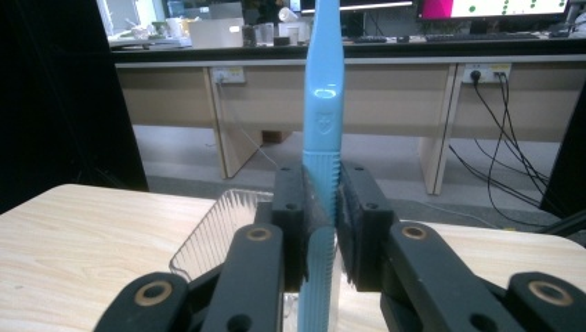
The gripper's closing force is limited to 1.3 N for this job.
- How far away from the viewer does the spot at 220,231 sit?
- Roughly 0.9 feet.
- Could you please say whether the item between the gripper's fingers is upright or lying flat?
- It is being held upright.
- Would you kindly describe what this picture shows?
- A dark two-fingered gripper holds a slim blue object that looks like a toothbrush above a light wooden table with a clear ribbed container, with desks, monitors and cables in the background.
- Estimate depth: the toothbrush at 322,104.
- Roughly 0.3 feet.
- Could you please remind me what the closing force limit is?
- It is 1.3 N.
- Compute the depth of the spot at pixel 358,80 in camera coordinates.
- Roughly 4.7 feet.
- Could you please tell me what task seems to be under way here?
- The gripper seems to be moving a blue toothbrush-like object, perhaps to or from the clear container on the table.
